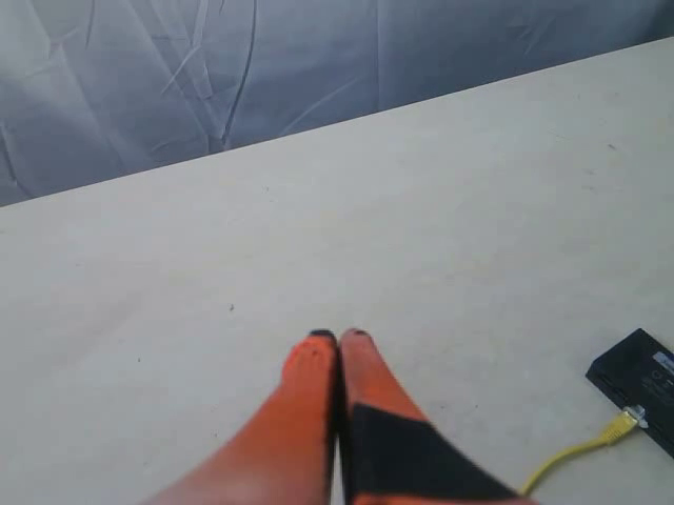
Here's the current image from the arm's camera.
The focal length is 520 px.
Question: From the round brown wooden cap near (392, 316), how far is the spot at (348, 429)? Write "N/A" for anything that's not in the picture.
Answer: N/A

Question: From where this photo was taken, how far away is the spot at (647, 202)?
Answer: ~538 millimetres

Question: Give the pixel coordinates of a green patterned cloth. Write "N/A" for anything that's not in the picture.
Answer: N/A

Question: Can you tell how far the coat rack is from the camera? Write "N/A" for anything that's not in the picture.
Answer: N/A

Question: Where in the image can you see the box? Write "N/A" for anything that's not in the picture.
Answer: (642, 384)

